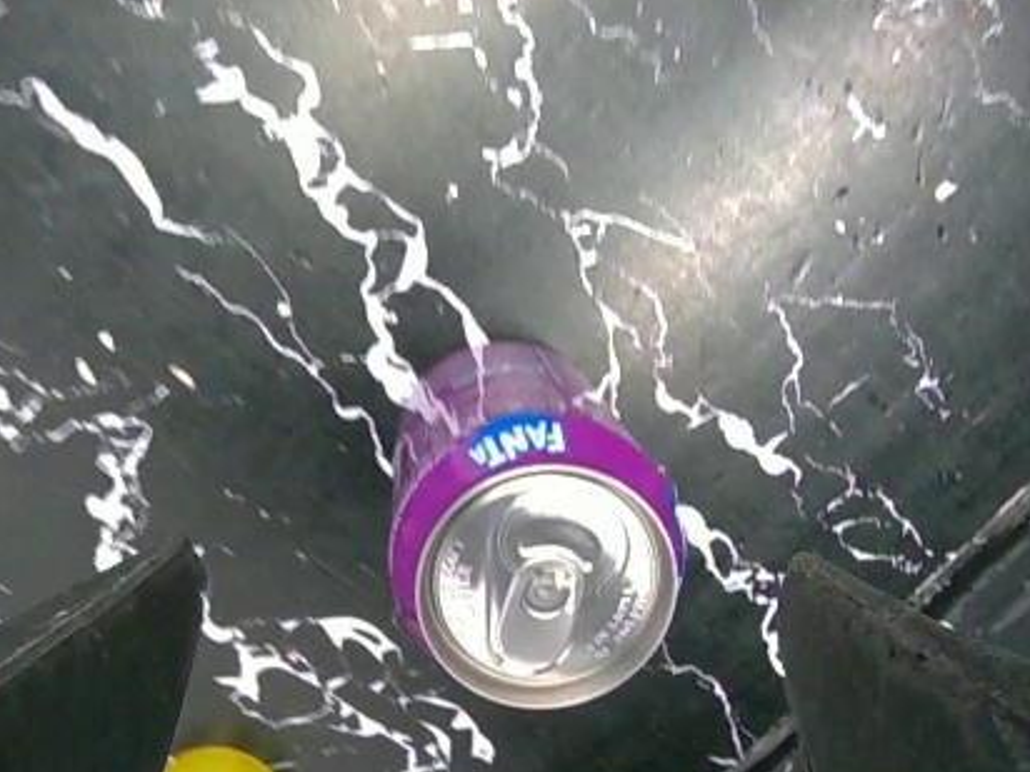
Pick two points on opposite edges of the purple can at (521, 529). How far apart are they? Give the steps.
Real size ~ 6.0 cm
Edge pixels: (409, 627), (629, 437)
Size in the image = sqrt((629 - 409)**2 + (627 - 437)**2) = 291 px
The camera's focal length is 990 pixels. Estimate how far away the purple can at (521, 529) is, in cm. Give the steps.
Depth = focal length * real size / size in the image = 990 * 6.0 / 291 = 20.4 cm
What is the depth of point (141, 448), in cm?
30.1
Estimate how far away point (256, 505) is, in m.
0.309
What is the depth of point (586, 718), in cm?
34.0
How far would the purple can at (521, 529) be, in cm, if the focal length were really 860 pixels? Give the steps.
Depth = focal length * real size / size in the image = 860 * 6.0 / 291 = 17.7 cm
